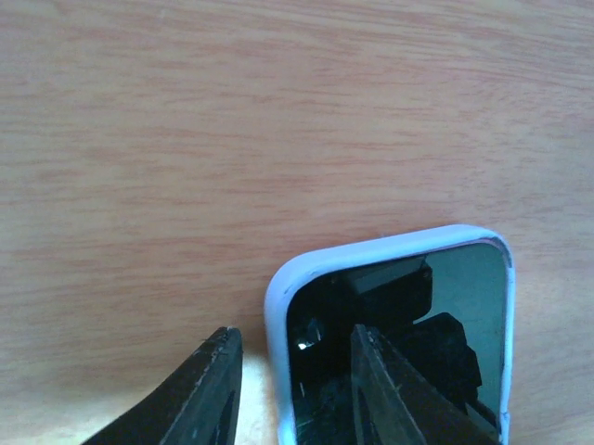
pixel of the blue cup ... blue cup not found
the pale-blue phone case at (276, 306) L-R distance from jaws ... left: 0.5 cm
